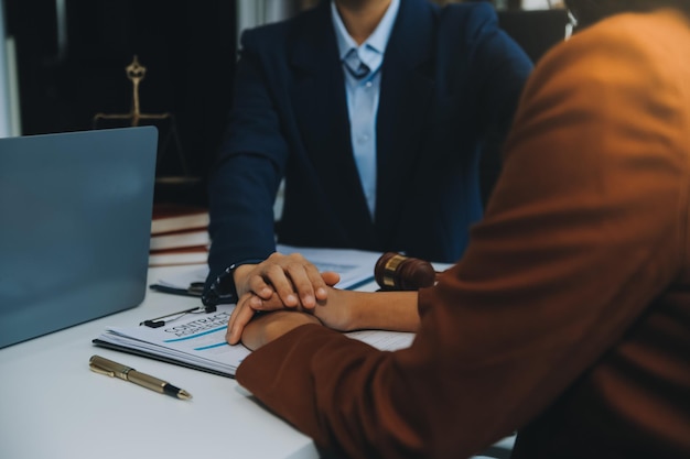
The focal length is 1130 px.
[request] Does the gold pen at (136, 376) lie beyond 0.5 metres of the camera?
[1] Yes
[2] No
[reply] 1
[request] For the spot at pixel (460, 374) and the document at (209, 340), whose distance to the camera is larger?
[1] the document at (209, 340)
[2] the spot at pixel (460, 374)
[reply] 1
